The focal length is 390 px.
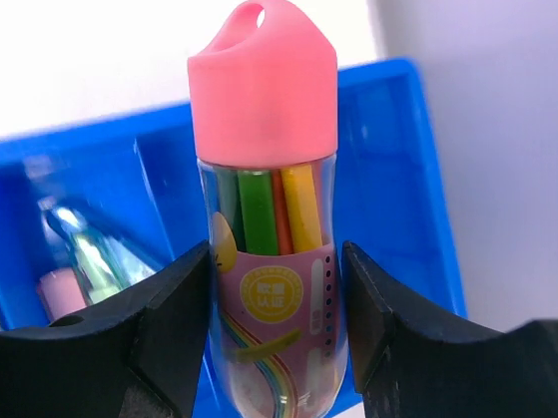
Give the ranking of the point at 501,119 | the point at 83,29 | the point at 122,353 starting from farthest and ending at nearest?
the point at 501,119
the point at 83,29
the point at 122,353

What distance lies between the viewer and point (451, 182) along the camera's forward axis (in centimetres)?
33.4

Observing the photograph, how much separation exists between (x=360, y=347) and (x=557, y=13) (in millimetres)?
239

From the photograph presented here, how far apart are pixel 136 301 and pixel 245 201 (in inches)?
1.44

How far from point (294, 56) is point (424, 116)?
0.568ft

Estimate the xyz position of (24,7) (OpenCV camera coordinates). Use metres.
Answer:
(-0.157, -0.124, 0.242)

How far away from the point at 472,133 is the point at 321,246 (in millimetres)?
243

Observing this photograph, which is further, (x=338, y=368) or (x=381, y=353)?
(x=338, y=368)

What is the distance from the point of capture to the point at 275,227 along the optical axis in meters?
0.107

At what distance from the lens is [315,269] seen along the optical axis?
0.375ft

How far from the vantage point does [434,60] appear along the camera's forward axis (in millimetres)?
315

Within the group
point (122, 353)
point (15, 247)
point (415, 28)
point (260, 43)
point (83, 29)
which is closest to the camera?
point (122, 353)

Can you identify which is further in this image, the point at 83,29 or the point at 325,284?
the point at 83,29

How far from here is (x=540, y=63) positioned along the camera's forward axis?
237 mm

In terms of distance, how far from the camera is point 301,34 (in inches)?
3.87

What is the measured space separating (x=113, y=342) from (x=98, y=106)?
23.0 centimetres

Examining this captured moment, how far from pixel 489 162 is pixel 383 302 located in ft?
0.838

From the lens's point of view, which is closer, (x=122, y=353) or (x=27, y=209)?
(x=122, y=353)

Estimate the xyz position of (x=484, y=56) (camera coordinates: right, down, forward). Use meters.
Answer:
(0.148, -0.110, 0.273)

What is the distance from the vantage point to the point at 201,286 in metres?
0.125

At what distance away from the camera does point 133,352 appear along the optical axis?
76 mm

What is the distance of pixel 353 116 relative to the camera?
0.978ft

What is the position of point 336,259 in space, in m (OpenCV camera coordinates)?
(0.018, 0.016, 0.124)
